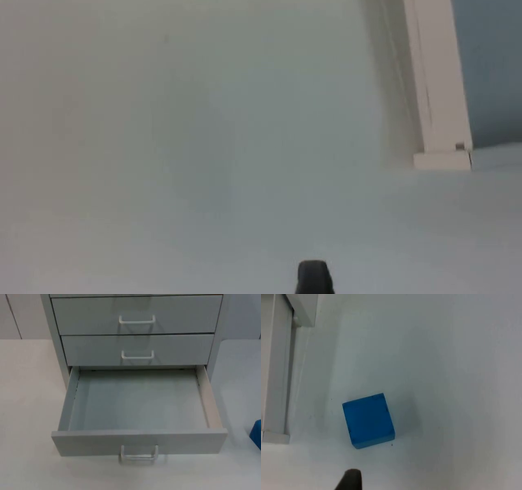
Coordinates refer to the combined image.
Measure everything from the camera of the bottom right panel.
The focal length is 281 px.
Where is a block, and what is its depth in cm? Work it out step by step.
Pixel: (367, 419)
Opposite edges: (347, 426), (390, 415)
Apparent size = √((390 - 347)² + (426 - 415)²) = 44 px
Actual size ≈ 4.9 cm
Depth = focal length · actual size / apparent size = 281 · 4.9 / 44 = 31.3 cm
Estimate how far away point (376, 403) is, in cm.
31.2
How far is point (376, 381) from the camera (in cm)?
37.1
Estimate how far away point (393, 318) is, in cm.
39.4
